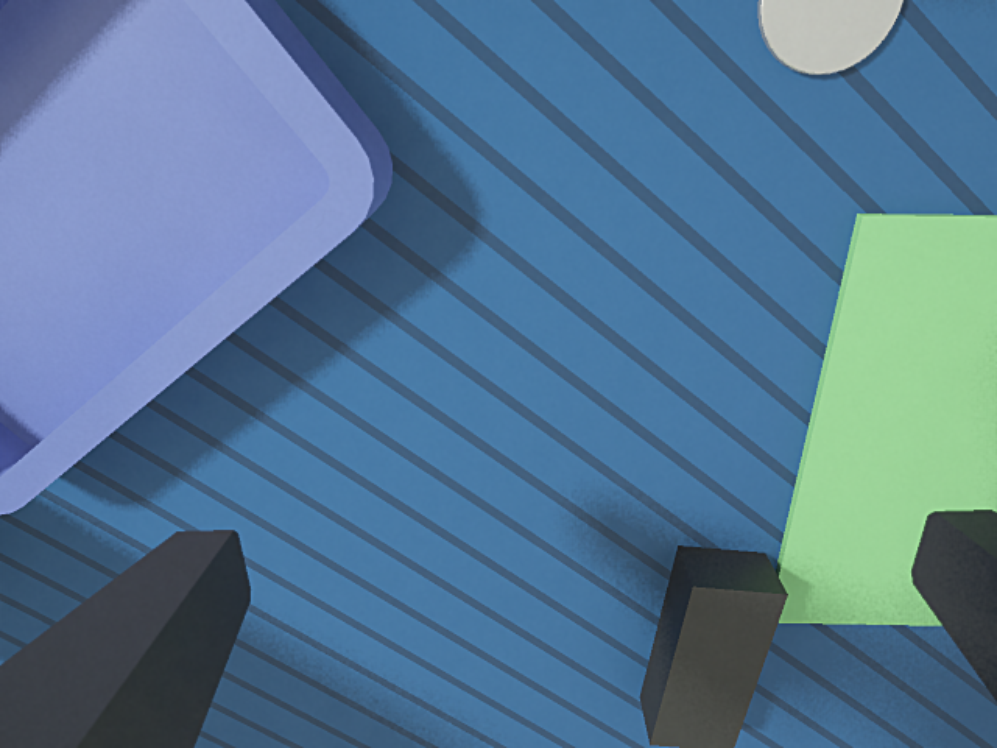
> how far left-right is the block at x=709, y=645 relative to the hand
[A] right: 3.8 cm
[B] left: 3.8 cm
[A] right: 3.8 cm
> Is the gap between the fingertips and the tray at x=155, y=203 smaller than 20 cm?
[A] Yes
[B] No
[A] Yes
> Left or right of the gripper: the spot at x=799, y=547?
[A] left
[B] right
[B] right
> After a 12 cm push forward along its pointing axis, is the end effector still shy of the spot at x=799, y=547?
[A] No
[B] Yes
[A] No
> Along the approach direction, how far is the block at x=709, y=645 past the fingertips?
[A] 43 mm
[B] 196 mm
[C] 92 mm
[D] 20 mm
[A] 43 mm
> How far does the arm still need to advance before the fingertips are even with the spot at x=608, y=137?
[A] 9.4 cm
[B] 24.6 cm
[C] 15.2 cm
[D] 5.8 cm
[D] 5.8 cm
